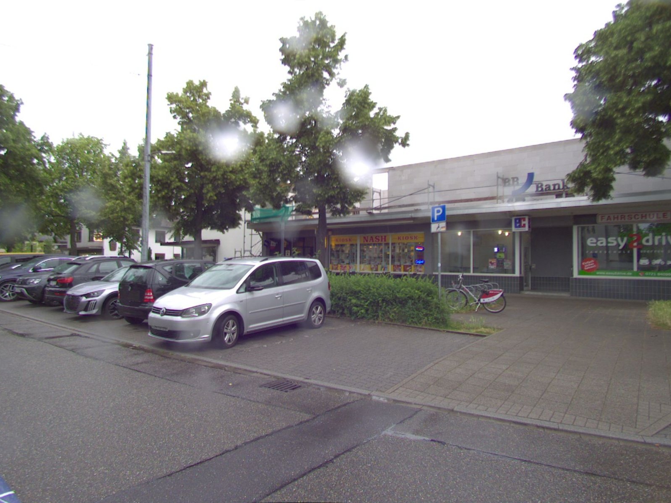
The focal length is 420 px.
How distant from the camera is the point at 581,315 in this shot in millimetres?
12316

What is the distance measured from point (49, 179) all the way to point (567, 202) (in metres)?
34.0

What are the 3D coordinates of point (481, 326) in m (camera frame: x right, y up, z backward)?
(3.34, -1.69, -9.95)

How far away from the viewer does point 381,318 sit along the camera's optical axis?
1060 centimetres

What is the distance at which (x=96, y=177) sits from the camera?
3356 centimetres

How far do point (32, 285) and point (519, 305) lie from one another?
54.0 ft

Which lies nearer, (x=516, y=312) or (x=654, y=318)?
(x=654, y=318)

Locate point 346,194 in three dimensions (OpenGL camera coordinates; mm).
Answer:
(388, 2123, -16061)

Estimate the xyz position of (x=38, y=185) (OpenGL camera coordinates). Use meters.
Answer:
(-20.59, 4.45, -27.53)

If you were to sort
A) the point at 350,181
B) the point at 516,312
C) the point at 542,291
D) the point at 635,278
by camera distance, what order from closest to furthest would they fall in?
the point at 516,312 < the point at 350,181 < the point at 635,278 < the point at 542,291

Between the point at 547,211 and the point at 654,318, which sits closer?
the point at 654,318

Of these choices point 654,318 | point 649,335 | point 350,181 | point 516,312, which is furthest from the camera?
point 350,181

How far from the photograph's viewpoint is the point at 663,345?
8.03m

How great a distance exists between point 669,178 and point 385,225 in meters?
11.0

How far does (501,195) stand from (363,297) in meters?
11.3

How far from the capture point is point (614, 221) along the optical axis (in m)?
17.1

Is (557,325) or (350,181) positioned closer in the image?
(557,325)

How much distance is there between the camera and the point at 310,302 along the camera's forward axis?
9335 mm

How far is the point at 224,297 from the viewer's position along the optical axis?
7.45 metres

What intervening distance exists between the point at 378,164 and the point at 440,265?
24.8 ft

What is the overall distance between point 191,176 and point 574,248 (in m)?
19.6

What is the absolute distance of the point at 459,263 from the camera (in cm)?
2083

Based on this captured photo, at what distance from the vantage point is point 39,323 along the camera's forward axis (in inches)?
414
